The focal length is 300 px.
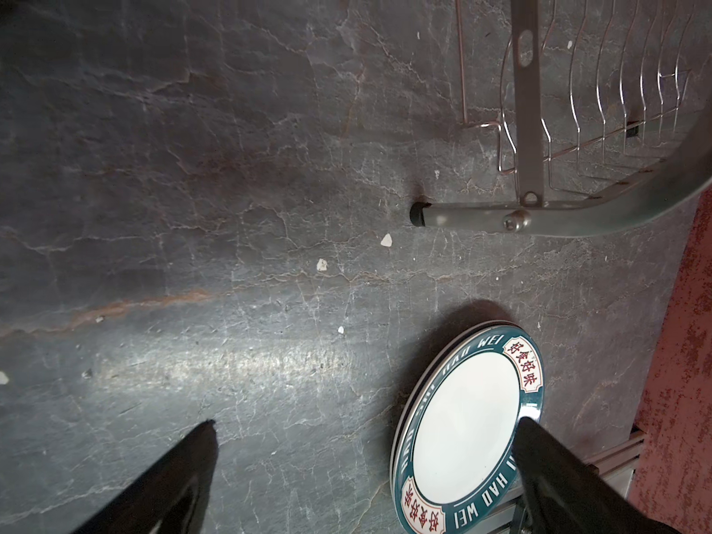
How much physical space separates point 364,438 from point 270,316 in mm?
120

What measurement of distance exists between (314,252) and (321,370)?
74mm

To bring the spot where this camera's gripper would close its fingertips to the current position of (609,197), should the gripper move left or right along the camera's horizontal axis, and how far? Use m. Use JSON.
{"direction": "right", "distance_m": 0.084}

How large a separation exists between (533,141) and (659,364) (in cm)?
69.6

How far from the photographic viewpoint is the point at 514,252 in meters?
0.272

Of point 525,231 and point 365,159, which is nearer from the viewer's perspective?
point 525,231

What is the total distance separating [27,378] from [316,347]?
12.8 cm

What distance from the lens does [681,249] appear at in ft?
1.574

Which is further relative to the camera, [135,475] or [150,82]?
[135,475]

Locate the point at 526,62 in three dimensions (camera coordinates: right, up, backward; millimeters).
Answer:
(71, 79, -121)

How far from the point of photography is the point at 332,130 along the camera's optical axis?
17.1cm

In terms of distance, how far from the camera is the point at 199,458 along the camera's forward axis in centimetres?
8.7

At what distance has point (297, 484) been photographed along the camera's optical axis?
204mm

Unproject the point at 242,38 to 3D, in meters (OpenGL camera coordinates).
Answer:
(-0.054, 0.101, -0.144)

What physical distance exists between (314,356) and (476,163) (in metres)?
0.179

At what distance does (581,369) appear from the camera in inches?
15.03

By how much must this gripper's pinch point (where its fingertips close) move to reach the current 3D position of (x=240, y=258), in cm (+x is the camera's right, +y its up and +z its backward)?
(-6.4, 5.4, -6.5)

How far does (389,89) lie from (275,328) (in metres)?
0.152

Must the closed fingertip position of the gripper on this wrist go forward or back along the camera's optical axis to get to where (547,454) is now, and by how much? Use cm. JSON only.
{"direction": "back", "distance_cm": 1.8}

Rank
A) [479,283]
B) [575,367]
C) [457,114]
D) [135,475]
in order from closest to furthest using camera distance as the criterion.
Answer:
1. [135,475]
2. [457,114]
3. [479,283]
4. [575,367]

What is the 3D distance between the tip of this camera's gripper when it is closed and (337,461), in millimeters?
147

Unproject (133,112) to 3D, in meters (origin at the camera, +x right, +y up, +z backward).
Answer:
(-0.094, 0.062, -0.130)

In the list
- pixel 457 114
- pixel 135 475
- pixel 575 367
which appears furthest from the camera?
pixel 575 367

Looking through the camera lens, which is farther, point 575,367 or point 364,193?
point 575,367

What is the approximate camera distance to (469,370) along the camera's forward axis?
253 mm

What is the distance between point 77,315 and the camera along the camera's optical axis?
0.134m

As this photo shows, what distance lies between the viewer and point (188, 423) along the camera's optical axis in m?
0.164
